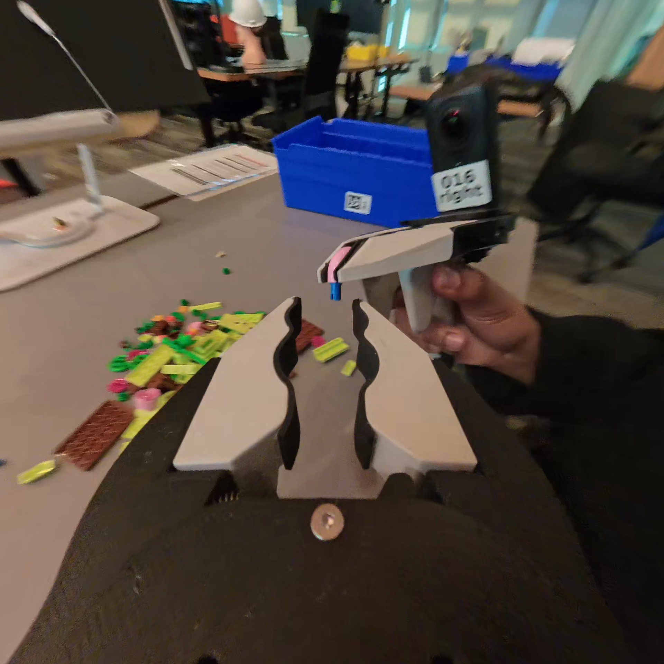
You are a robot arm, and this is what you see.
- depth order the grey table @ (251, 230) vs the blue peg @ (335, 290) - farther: The grey table.
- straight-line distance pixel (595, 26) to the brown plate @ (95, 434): 728.1 cm.
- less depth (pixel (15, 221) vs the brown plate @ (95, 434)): The brown plate @ (95, 434).
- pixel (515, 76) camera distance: 120.7 cm.
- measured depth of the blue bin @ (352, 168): 41.5 cm.
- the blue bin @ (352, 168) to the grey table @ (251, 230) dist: 17.9 cm.
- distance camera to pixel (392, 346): 10.2 cm.
